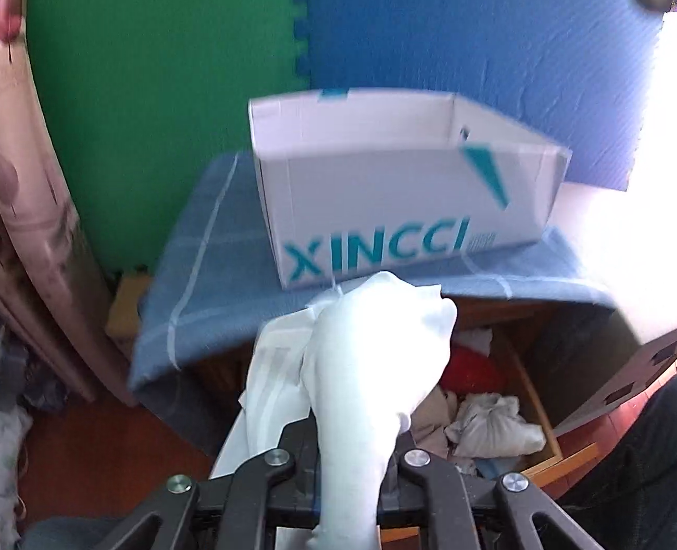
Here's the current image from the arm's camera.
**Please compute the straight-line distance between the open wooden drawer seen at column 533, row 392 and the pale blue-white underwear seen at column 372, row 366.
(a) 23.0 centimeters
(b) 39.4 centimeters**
b

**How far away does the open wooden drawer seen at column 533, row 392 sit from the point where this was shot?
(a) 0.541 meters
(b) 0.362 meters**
b

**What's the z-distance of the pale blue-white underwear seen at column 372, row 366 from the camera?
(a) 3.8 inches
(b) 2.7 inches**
a

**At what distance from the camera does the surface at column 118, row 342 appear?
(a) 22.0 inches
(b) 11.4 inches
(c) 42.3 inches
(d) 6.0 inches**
a

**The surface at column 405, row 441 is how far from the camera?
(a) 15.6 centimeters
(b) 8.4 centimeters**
b

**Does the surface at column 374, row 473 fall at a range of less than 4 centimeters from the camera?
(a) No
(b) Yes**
a

